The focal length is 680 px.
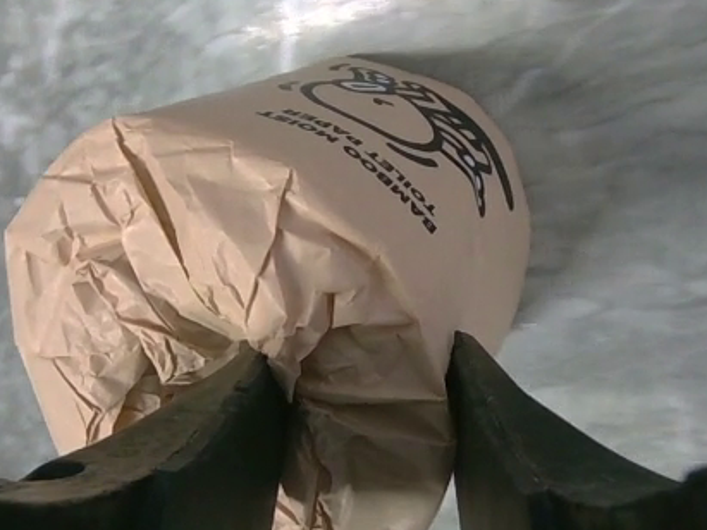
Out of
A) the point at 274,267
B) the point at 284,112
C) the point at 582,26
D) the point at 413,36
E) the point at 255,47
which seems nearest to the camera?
the point at 274,267

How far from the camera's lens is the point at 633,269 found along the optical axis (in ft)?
0.665

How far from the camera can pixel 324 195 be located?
4.54 inches

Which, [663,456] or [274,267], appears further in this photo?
[663,456]

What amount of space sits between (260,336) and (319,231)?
0.021m

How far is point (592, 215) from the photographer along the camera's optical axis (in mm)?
203

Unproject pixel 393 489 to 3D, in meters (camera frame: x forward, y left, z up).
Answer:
(0.125, -0.007, -0.041)

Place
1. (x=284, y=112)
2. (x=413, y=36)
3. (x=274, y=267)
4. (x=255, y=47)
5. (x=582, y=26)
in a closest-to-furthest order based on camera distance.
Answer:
(x=274, y=267)
(x=284, y=112)
(x=582, y=26)
(x=413, y=36)
(x=255, y=47)

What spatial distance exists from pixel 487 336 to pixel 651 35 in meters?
0.093

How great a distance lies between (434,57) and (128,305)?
0.124 metres

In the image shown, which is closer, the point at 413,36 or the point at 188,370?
the point at 188,370

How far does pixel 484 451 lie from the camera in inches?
3.25

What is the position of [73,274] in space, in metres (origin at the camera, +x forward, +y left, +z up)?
(0.134, 0.054, -0.002)

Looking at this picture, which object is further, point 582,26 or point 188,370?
point 582,26

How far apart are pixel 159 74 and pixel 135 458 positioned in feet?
0.674

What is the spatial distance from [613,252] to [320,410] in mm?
122

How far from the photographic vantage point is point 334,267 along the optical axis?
11.4 centimetres

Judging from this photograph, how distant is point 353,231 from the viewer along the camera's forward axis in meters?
0.114

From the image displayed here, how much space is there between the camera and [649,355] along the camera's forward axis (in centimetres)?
21.1

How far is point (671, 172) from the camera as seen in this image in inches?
7.37

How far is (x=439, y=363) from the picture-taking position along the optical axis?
12.3cm

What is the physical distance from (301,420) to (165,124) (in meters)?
0.059

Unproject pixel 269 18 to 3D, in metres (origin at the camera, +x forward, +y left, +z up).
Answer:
(0.228, 0.028, 0.083)
